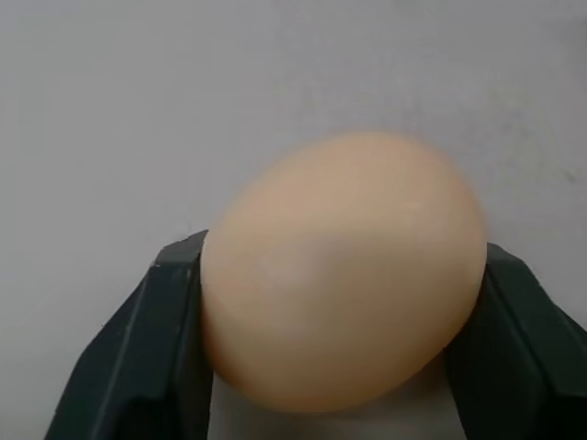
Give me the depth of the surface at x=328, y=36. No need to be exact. approx. 14 centimetres
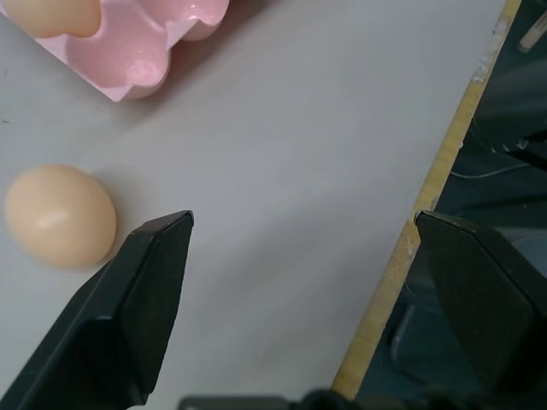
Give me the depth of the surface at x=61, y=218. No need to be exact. approx. 13 centimetres
